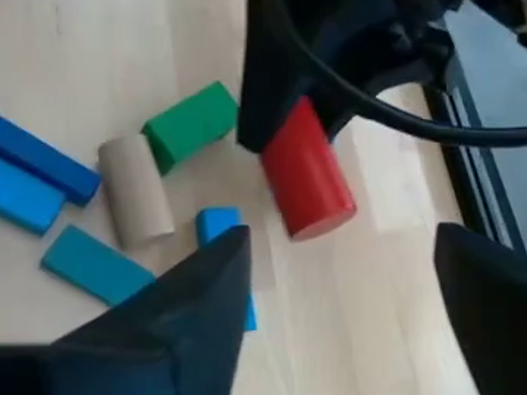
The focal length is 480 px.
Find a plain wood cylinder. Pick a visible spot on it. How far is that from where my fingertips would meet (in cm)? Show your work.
Where the fingertips would meet: at (337, 253), depth ≈ 10.9 cm
Plain wood cylinder: at (141, 215), depth ≈ 26.3 cm
Ahead = object depth - fingertip depth = 26.3 - 10.9 = 15.4 cm
Right of the fingertips ≈ -9.3 cm
Down from the fingertips ≈ 0.5 cm
Distance = √(ahead² + right² + down²) = √(15.4² + (-9.3)² + 0.5²) = 18.0 cm
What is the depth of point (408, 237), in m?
0.385
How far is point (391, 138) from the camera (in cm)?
41.5
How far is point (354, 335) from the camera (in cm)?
32.9
